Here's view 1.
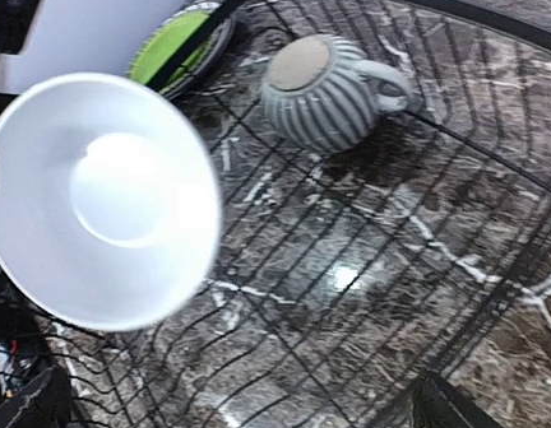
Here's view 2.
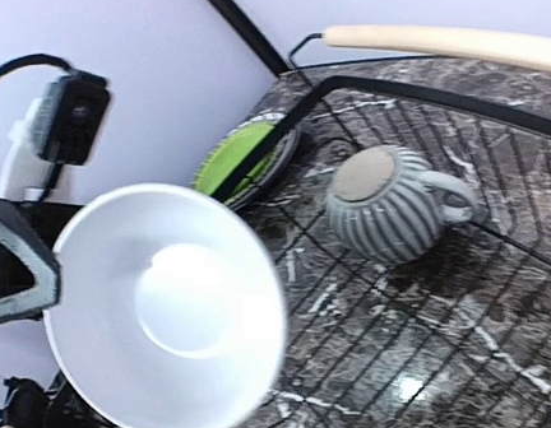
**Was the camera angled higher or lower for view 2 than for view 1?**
higher

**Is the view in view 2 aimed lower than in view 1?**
no

